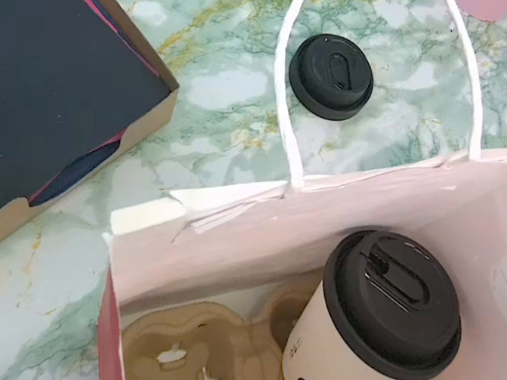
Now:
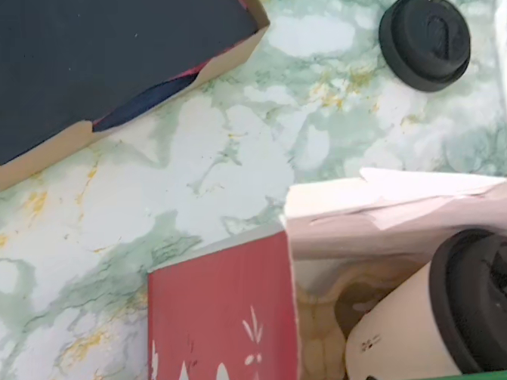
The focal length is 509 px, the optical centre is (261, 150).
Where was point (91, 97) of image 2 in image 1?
[23, 177]
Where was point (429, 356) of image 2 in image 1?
[333, 348]
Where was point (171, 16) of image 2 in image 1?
[91, 95]
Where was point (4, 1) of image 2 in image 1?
out of view
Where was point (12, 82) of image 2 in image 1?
out of view
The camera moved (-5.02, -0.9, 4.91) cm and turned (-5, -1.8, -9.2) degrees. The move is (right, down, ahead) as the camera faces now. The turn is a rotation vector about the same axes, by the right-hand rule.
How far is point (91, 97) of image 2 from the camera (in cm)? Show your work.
In image 1: (23, 177)
Lens distortion: small
With the camera's turn undone = (23, 177) rotated by (5, 1.8, 9.2) degrees = (44, 96)
Parallax in x = 44 - 91 = -47 px
Pixels from centre = 44 - 261 = -217 px
Depth = (focal length * move right - pixels from centre * move ahead) / parallax = (509 * (-5.02) - (-217) * 4.91) / (-47) = (-2555.18 - (-1065.47)) / (-47) = -1489.71 / (-47) = 31.7 cm
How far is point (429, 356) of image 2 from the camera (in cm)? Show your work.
In image 1: (333, 348)
Lens distortion: small, but non-square pixels can throw off triangulation
Estimated depth ≈ 26.4 cm
